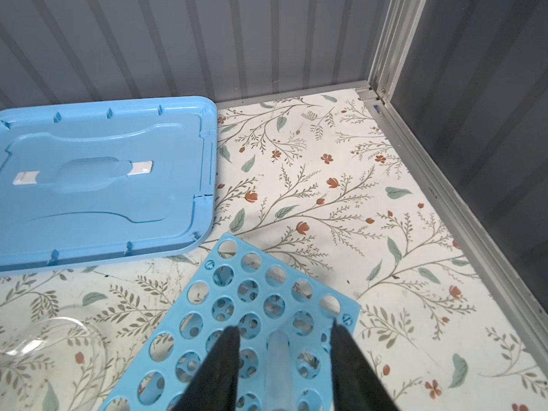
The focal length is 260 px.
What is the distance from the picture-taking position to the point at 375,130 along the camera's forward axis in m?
0.386

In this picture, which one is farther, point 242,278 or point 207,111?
point 207,111

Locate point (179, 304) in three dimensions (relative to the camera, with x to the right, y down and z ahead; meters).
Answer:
(-0.071, 0.070, 0.208)

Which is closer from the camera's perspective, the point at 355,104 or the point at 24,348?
the point at 24,348

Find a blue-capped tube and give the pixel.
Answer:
(277, 366)

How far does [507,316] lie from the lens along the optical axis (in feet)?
0.852

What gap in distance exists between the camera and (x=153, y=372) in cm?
18.6

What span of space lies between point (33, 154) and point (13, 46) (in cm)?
12.7

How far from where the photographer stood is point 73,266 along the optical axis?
0.935ft

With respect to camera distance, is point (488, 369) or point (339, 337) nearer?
point (339, 337)

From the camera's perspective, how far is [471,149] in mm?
338

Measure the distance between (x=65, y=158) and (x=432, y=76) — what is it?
0.532 meters

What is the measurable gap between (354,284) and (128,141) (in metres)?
0.345

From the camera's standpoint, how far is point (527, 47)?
246mm

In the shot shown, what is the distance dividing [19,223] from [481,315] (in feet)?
1.625

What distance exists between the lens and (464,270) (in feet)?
0.894

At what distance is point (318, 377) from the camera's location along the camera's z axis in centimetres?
17.7

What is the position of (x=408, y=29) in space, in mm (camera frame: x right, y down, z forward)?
(214, -263, 393)
